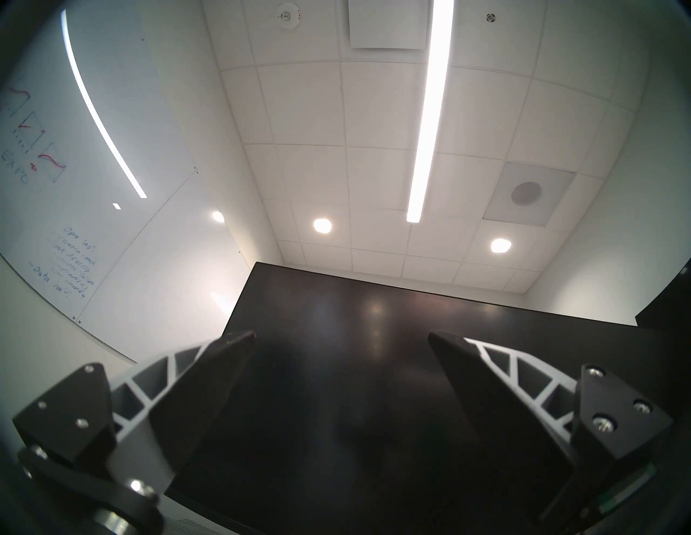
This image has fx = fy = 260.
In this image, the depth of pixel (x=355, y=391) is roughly 0.31 m.
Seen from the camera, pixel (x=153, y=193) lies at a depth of 1.39 m.
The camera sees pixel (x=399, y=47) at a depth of 1.40 m.
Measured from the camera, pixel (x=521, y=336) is 0.33 m away.
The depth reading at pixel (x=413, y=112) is 1.71 m.
